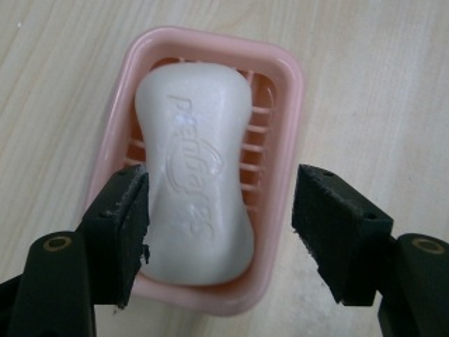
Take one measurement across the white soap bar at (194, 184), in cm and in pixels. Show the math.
True size ~ 9.0 cm
Endpoints: (192, 63), (197, 284)
Size in pixels = sqrt((197 - 192)**2 + (284 - 63)**2) = 221 px
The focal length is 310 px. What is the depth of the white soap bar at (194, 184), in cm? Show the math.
Depth = focal length * true size / size in pixels = 310 * 9.0 / 221 = 12.6 cm
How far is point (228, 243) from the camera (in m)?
0.12
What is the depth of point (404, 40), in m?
0.17
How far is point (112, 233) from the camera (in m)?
0.07
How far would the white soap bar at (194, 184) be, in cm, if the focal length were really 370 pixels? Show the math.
Depth = focal length * true size / size in pixels = 370 * 9.0 / 221 = 15.1 cm
